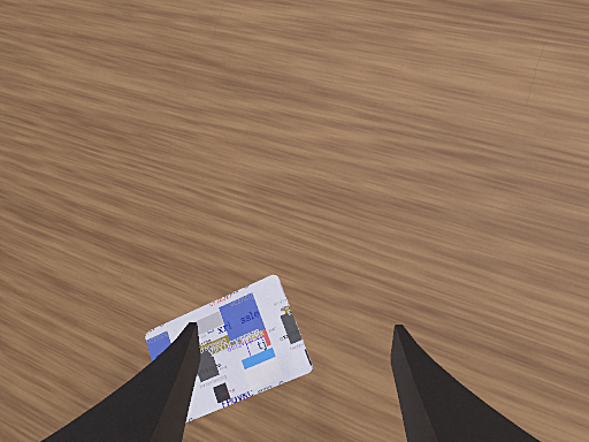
Operator: Depth reading at the card near (x=239, y=345) (mm)? Just the number.
Robot: 249
Operator: Please compute the straight-line distance between the card near (x=239, y=345) and point (x=319, y=55). Report lengths in mm. Just the number.
Robot: 169
Operator: How far does the camera sit from point (x=445, y=161) (mm)? Just the number.
Robot: 238
